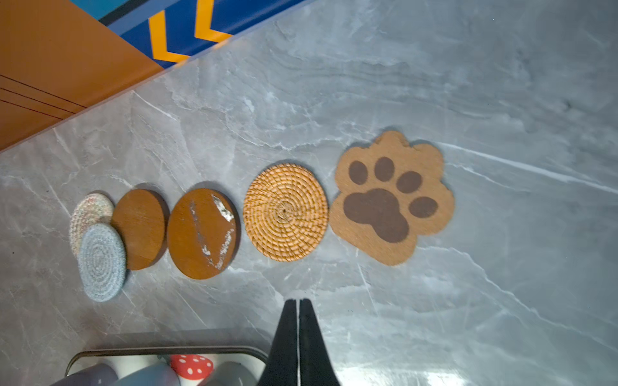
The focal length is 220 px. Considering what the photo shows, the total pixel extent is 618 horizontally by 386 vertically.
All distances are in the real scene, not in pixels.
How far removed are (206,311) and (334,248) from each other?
0.609 feet

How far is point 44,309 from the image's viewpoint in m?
0.376

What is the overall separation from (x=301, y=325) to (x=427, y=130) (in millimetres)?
221

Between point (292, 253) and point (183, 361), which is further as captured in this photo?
point (183, 361)

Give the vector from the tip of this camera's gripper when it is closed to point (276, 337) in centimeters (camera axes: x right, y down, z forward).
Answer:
(-0.7, -0.4, -2.3)

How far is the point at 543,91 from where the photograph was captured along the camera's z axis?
7.81 inches

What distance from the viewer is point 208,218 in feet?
0.914

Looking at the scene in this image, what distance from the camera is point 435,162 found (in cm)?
21.3

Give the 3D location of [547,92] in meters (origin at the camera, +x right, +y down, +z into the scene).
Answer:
(0.224, -0.081, 0.197)

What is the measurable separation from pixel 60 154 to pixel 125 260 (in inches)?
10.53

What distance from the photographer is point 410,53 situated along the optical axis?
236 millimetres

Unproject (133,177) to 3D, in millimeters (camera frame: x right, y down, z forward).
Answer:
(-266, -14, 343)

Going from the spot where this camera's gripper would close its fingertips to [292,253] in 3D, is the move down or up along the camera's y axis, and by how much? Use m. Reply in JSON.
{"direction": "down", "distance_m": 0.021}

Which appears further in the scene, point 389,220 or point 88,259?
point 88,259

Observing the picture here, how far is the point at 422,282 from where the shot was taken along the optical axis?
212 millimetres

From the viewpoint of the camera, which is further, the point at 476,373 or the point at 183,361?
the point at 183,361

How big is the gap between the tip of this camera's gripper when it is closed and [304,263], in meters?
0.157

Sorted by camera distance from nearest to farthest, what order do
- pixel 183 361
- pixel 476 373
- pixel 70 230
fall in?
pixel 476 373, pixel 183 361, pixel 70 230

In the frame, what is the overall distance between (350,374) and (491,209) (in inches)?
8.10

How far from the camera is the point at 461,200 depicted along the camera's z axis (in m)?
0.209

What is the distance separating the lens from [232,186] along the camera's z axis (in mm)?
286

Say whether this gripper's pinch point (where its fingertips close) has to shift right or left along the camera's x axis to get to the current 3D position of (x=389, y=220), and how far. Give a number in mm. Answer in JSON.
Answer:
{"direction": "right", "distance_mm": 91}

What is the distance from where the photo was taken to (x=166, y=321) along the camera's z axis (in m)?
0.297

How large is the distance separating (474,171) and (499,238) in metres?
0.060

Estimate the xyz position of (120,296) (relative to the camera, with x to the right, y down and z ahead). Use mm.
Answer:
(-273, 155, 327)

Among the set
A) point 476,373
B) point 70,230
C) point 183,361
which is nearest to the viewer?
point 476,373

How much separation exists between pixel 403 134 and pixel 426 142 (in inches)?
0.93
